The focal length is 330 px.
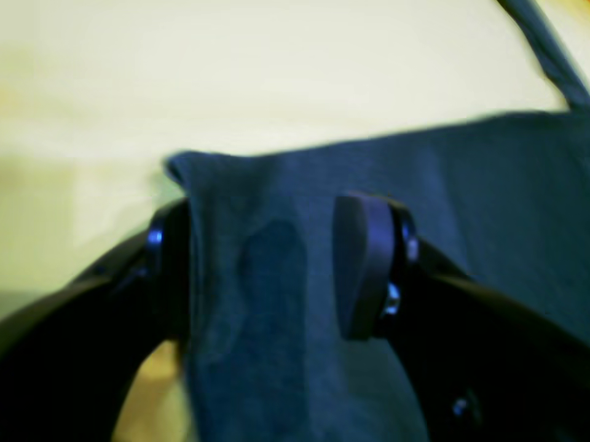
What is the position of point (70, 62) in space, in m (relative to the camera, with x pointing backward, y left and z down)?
(-0.113, 0.079, -0.056)

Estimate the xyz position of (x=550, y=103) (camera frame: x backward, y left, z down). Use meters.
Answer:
(-0.281, -0.207, -0.095)

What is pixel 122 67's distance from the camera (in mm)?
122

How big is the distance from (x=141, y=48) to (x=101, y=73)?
19mm

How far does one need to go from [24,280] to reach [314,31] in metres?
0.163

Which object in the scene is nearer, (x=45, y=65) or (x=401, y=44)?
(x=45, y=65)

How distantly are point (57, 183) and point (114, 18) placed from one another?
68mm

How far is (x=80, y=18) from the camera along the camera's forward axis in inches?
4.63

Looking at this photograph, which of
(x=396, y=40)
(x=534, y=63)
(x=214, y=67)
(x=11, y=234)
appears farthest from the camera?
(x=534, y=63)

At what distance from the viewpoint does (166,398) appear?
0.098 meters

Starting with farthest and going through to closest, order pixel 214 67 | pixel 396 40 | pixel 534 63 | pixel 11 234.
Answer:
pixel 534 63
pixel 396 40
pixel 214 67
pixel 11 234

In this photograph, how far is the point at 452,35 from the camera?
0.238 m

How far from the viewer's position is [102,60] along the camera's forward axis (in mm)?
118

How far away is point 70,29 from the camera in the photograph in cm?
11.5

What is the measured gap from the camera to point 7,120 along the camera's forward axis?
101 millimetres

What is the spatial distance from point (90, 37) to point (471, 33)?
254 mm

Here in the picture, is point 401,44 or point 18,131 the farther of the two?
point 401,44

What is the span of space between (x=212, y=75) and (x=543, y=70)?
0.989ft

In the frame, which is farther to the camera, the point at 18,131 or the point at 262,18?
the point at 262,18

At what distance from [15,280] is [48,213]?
0.072 feet

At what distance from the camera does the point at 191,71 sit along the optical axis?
0.135 m

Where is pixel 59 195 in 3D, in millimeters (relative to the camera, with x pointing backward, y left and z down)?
(-103, 76, -8)

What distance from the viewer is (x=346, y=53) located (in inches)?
7.05
